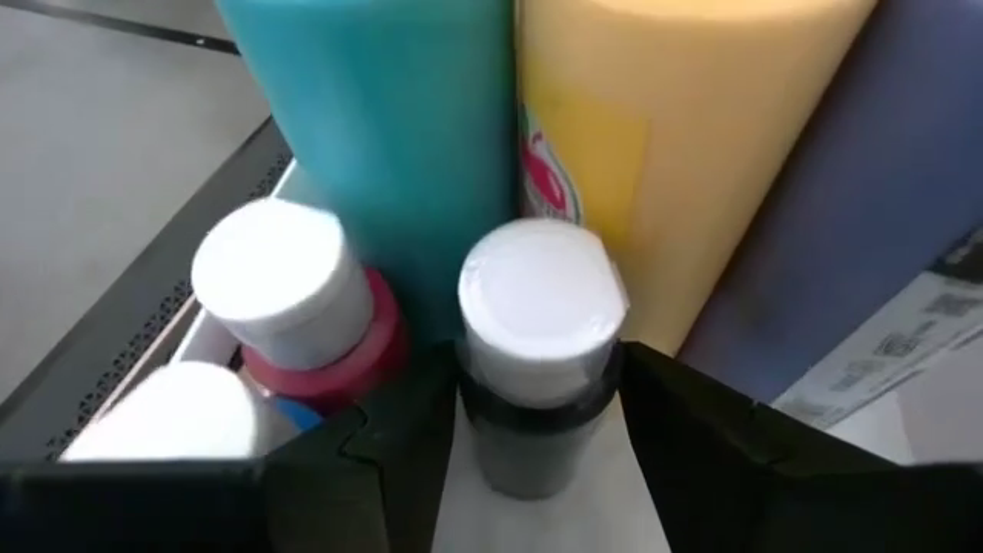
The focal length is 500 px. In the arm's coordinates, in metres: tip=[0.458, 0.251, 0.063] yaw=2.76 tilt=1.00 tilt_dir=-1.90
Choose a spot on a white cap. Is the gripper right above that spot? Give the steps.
White cap: pixel (541, 309)
Spot straight below the gripper: (541, 367)
Error right in the picture ≈ 0.000 m
Error up in the picture ≈ -0.009 m, after correcting for the viewing angle (in raw pixels, the point is above the landing spot)
Picture right, in the arm's axes = (cos(yaw), sin(yaw)) = (cos(2.76), sin(2.76)) = (-0.928, 0.372)
Picture up, in the arm's axes = (-sin(yaw), cos(yaw)) = (-0.372, -0.928)
Move = error right · picture right + error up · picture up = 0.000 · (-0.928, 0.372) + (-0.009) · (-0.372, -0.928) = (0.003, 0.008) m
Target = tip + move = (0.458, 0.251) + (0.003, 0.008) = (0.461, 0.259) m
Length of the move = √(0.003² + 0.008²) = 0.009 m
Lined up (within 0.02 m)? 0.009 < 0.02, so yes
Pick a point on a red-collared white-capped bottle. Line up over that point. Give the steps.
Red-collared white-capped bottle: pixel (284, 284)
Spot straight below the gripper: (541, 367)
Error right in the picture ≈ -0.040 m
Error up in the picture ≈ -0.004 m
Picture right, in the arm's axes = (cos(yaw), sin(yaw)) = (cos(2.76), sin(2.76)) = (-0.928, 0.372)
Picture up, in the arm's axes = (-sin(yaw), cos(yaw)) = (-0.372, -0.928)
Move = error right · picture right + error up · picture up = -0.040 · (-0.928, 0.372) + (-0.004) · (-0.372, -0.928) = (0.039, -0.011) m
Target = tip + move = (0.458, 0.251) + (0.039, -0.011) = (0.497, 0.240) m
Length of the move = √(0.039² + (-0.011)²) = 0.041 m
Lined up before the move (within 0.02 m)? 0.041 ≥ 0.02, so no
